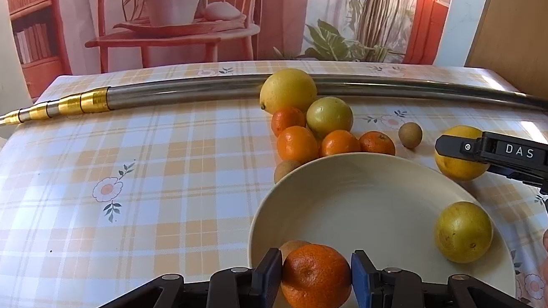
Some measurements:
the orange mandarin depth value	132 millimetres
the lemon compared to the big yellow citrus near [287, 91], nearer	the lemon
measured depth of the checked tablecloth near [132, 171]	258 millimetres
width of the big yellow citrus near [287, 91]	60 millimetres
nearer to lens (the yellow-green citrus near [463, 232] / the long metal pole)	the yellow-green citrus
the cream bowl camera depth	267 millimetres
